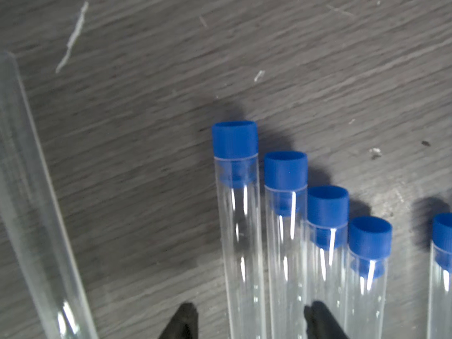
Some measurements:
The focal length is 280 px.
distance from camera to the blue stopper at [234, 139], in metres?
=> 0.089
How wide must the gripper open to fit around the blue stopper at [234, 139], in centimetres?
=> 1.4
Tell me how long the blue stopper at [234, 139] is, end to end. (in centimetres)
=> 2.3
